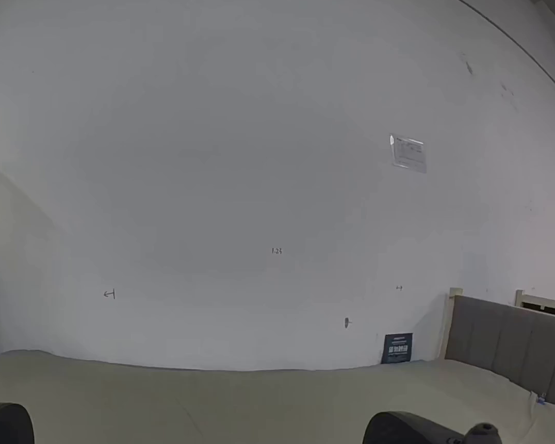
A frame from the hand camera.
**the camera and the surface at column 345, row 270 less than 3000 millimeters apart?
[A] Yes
[B] No**
A

**the camera and the surface at column 179, row 211 less than 2000 millimeters apart?
[A] Yes
[B] No**
A

**the camera and the surface at column 392, row 166 less than 990 millimeters apart?
[A] No
[B] Yes**
A

**the camera and the surface at column 77, row 126 less than 690 millimeters apart?
[A] Yes
[B] No**
B

**the camera and the surface at column 151, row 318 less than 2000 millimeters apart?
[A] No
[B] Yes**
B

**the camera and the surface at column 386, row 387 less than 700 millimeters apart?
[A] No
[B] Yes**
A

**Checking: how far is the surface at column 9, row 361 from my camera right now?
[A] 442 millimeters
[B] 300 millimeters
[C] 651 millimeters
[D] 958 millimeters**
C

